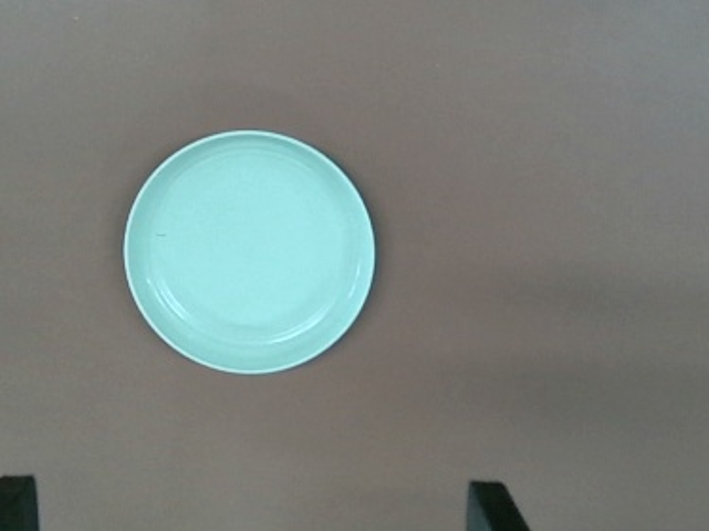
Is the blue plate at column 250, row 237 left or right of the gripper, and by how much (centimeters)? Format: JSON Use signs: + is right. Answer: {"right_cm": -3.1}
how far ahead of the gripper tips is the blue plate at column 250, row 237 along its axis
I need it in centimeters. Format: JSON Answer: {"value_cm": 43.9}
